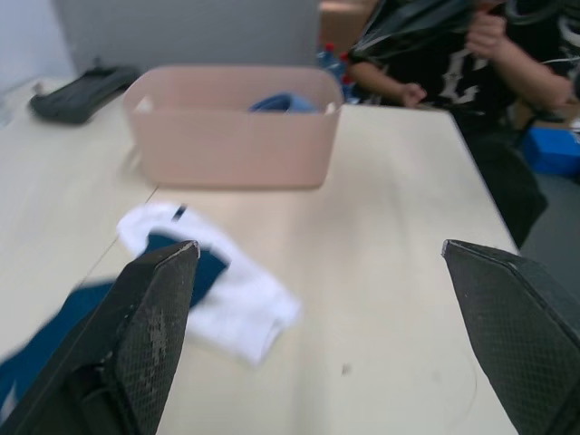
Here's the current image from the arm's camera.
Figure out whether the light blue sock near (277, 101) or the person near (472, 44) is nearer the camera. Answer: light blue sock
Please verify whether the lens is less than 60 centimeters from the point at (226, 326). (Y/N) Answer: Y
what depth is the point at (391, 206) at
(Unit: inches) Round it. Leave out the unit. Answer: 16
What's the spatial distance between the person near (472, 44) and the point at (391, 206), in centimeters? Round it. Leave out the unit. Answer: 61
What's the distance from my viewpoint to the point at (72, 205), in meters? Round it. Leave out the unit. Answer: 0.39
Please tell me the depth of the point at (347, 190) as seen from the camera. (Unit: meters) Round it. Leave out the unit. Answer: 0.43
